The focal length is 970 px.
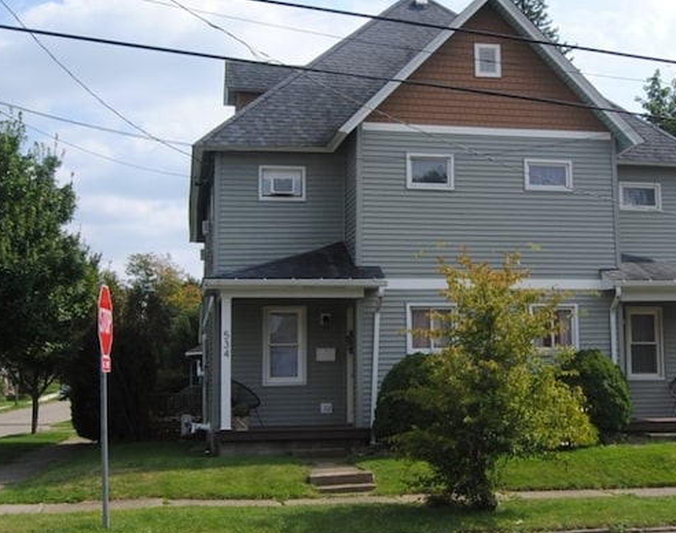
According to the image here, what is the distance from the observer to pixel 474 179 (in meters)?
19.7

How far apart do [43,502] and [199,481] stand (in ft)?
7.63

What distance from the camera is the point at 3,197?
22133mm

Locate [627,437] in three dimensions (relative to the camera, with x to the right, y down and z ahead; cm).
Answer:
(566, 335, 1883)

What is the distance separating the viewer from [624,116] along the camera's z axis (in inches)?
834

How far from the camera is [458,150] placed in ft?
64.6

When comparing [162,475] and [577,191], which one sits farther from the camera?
[577,191]

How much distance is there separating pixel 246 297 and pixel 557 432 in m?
7.73

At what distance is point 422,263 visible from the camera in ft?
63.7

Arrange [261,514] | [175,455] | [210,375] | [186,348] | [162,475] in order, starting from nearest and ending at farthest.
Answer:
[261,514], [162,475], [175,455], [210,375], [186,348]

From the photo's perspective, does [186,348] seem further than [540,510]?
Yes

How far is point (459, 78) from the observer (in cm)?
1962

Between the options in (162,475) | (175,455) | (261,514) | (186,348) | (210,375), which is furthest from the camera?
(186,348)

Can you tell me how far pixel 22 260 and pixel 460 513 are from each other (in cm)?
1255

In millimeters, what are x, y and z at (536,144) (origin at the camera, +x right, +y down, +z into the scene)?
(4106, -2515, 19950)

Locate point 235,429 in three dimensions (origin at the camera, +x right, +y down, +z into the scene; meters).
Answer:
(-1.93, 3.08, 18.33)

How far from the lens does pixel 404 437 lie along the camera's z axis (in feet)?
42.0

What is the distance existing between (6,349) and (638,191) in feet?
49.3

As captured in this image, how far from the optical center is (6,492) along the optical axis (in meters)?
15.1

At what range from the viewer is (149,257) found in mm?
64683

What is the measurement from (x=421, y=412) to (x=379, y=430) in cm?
103

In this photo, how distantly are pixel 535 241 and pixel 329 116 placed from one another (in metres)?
5.25

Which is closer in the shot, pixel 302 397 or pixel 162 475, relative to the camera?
pixel 162 475
